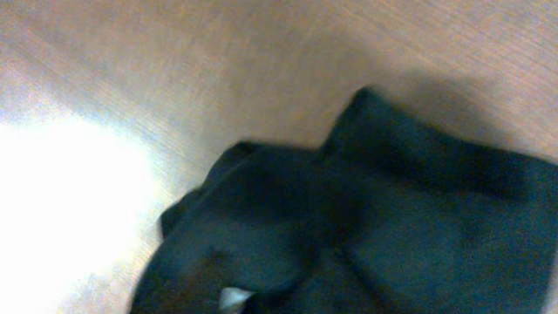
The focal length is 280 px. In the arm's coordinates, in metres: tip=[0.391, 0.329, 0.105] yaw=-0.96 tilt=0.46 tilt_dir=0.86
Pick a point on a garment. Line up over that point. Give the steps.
Garment: pixel (394, 221)
Where the gripper would land: (294, 210)
Error right in the image: about 0.067 m
Error up in the image: about -0.008 m
Image right, in the arm's axes = (cos(yaw), sin(yaw)) = (cos(-0.96), sin(-0.96)) = (0.574, -0.819)
Image up, in the arm's axes = (-sin(yaw), cos(yaw)) = (0.819, 0.574)
Move = error right * image right + error up * image up = 0.067 * (0.574, -0.819) + (-0.008) * (0.819, 0.574) = (0.032, -0.059) m
New position = tip + move = (0.391, 0.329) + (0.032, -0.059) = (0.423, 0.270) m
Distance to move = sqrt(0.032^2 + (-0.059)^2) = 0.067 m
Lined up before moving (within 0.02 m)? 0.067 >= 0.02, so no
